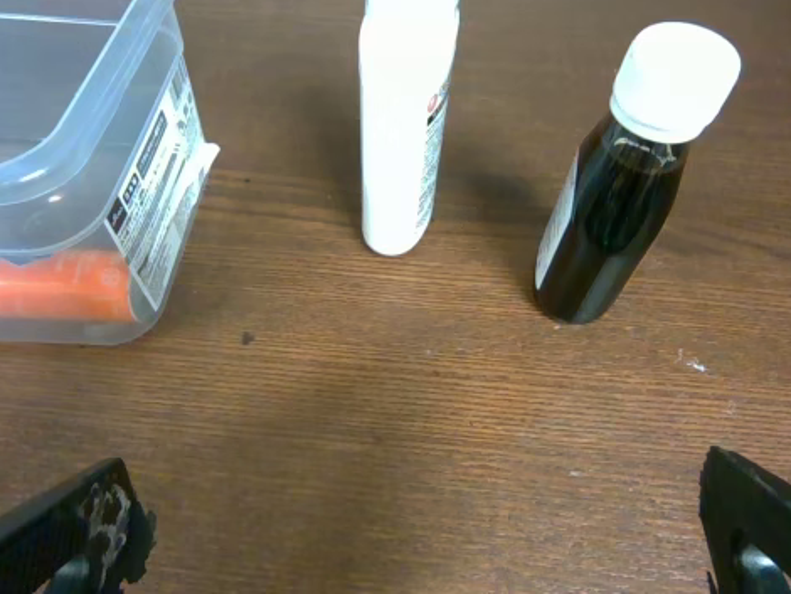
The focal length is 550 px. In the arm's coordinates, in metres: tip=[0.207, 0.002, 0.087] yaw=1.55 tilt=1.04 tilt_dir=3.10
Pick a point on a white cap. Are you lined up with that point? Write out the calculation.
White cap: pixel (679, 71)
Spot straight below the gripper: (383, 573)
Error right in the image ≈ 0.077 m
Error up in the image ≈ 0.109 m
Image right, in the arm's axes = (cos(yaw), sin(yaw)) = (cos(1.55), sin(1.55)) = (0.021, 1.000)
Image up, in the arm's axes = (-sin(yaw), cos(yaw)) = (-1.000, 0.021)
Move = error right · image right + error up · image up = 0.077 · (0.021, 1.000) + 0.109 · (-1.000, 0.021) = (-0.107, 0.079) m
New position = tip + move = (0.207, 0.002) + (-0.107, 0.079) = (0.100, 0.081) m
Distance to move = √((-0.107)² + 0.079²) = 0.133 m
Lined up (within 0.02 m)? 0.133 ≥ 0.02, so no
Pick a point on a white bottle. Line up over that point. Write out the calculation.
White bottle: pixel (391, 39)
Spot straight below the gripper: (383, 573)
Error right in the image ≈ -0.003 m
Error up in the image ≈ 0.132 m
Image right, in the arm's axes = (cos(yaw), sin(yaw)) = (cos(1.55), sin(1.55)) = (0.021, 1.000)
Image up, in the arm's axes = (-sin(yaw), cos(yaw)) = (-1.000, 0.021)
Move = error right · image right + error up · image up = -0.003 · (0.021, 1.000) + 0.132 · (-1.000, 0.021) = (-0.132, 0.000) m
New position = tip + move = (0.207, 0.002) + (-0.132, 0.000) = (0.075, 0.002) m
Distance to move = √((-0.132)² + 0.000²) = 0.132 m
Lined up already (within 0.02 m)? 0.132 ≥ 0.02, so no
